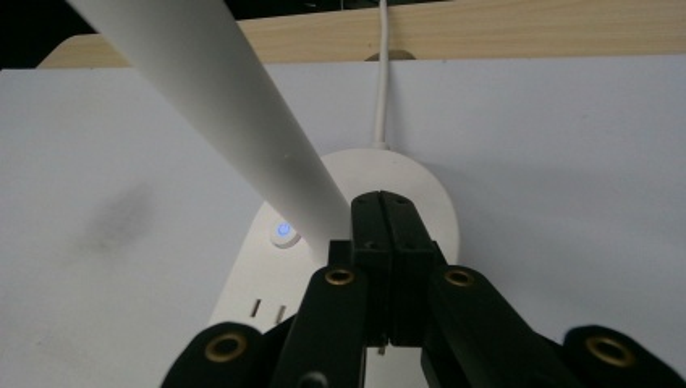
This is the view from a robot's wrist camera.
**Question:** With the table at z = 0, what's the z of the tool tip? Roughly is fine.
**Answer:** 6 centimeters

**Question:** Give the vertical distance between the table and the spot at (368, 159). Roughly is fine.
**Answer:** 3 centimeters

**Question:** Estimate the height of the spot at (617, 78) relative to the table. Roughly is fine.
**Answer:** 0 centimeters

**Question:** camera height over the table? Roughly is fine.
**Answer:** 16 centimeters

